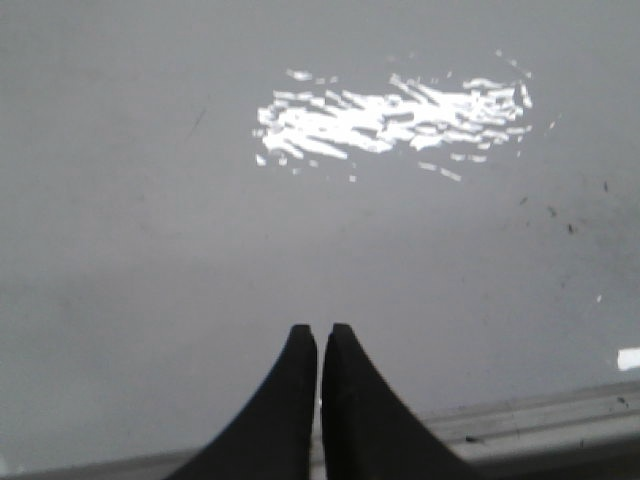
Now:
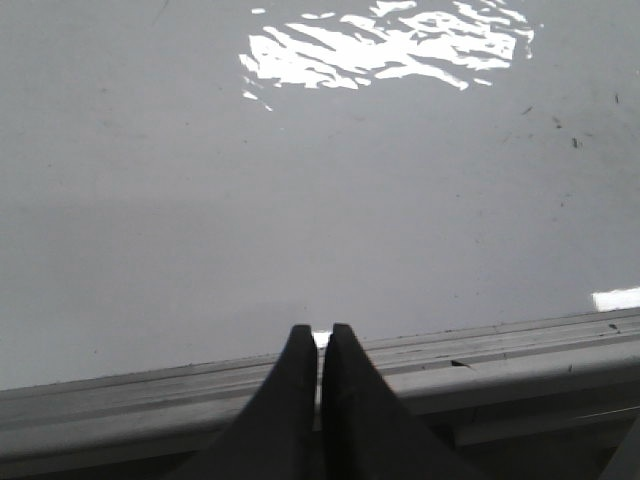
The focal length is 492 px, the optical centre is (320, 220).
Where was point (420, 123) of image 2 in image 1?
[425, 214]
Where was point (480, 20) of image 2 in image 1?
[474, 123]
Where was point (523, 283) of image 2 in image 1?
[532, 362]
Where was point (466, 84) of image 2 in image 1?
[464, 178]
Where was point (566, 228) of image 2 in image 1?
[568, 308]
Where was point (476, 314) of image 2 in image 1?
[488, 393]
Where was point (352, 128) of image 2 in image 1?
[364, 220]
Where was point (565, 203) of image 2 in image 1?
[565, 284]
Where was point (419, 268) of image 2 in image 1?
[431, 349]
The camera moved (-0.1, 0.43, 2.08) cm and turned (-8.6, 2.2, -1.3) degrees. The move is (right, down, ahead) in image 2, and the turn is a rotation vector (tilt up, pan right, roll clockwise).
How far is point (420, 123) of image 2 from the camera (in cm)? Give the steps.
Same point in image 1: (425, 214)
Lens distortion: small
Without the rotation = (425, 214) rotated by (8.6, -2.2, 1.3) degrees = (408, 142)
Shift in y = 142 - 123 = 19 px
Pixels from centre = 142 - 220 = -78 px
Depth = (focal length × move down - pixels from centre × move ahead) / shift = (492 × 0.43 - (-78) × 2.08) / 19 = (211.56 - (-162.24)) / 19 = 373.8 / 19 = 19.7 cm
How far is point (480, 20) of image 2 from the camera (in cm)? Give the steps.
Same point in image 1: (474, 123)
Lens distortion: small
Without the rotation = (474, 123) rotated by (8.6, -2.2, 1.3) degrees = (462, 48)
Shift in y = 48 - 20 = 28 px
Pixels from centre = 48 - 220 = -172 px
Depth = (focal length × move down - pixels from centre × move ahead) / shift = (492 × 0.43 - (-172) × 2.08) / 28 = (211.56 - (-357.76)) / 28 = 569.32 / 28 = 20.3 cm
